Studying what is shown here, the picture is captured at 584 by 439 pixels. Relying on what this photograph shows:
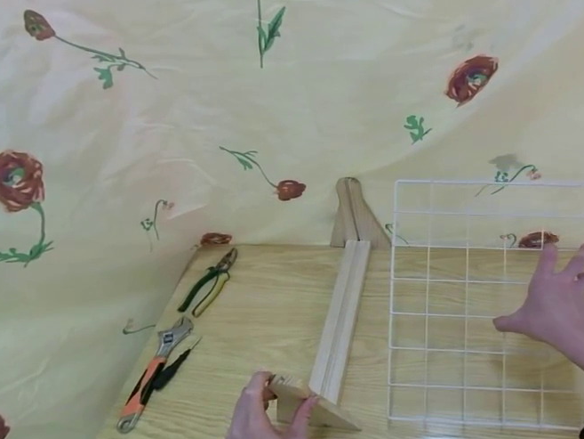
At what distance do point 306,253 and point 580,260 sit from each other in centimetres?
51.1

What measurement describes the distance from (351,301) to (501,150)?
364 mm

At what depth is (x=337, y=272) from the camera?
31.03 inches

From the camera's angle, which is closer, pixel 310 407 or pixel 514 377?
pixel 310 407

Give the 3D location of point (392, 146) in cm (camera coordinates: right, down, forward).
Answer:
(14.7, -12.0, 61.0)

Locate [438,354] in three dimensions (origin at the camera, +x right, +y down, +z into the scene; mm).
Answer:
(219, 227, 614)

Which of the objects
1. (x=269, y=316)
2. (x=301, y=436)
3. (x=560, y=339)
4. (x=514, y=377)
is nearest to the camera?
(x=560, y=339)

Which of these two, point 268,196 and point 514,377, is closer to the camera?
point 514,377

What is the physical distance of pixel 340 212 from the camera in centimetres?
75.6

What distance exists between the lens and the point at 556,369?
1.792 feet

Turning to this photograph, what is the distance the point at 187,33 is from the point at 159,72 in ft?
0.26

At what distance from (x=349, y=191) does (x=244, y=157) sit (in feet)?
0.59

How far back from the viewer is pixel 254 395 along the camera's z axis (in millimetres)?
456

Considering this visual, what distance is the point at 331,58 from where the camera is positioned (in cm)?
51.2

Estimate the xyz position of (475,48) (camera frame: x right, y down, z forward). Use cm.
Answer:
(21.1, -22.1, 45.6)

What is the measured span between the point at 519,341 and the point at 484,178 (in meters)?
0.28

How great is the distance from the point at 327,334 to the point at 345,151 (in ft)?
1.06

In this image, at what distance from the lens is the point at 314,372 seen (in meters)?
0.64

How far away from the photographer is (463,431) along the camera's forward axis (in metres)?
0.54

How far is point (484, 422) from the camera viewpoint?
540mm

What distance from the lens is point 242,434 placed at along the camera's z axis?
455 millimetres

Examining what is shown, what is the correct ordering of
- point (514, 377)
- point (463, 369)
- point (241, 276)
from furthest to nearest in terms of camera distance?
point (241, 276)
point (463, 369)
point (514, 377)

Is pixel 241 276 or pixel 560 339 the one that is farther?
pixel 241 276
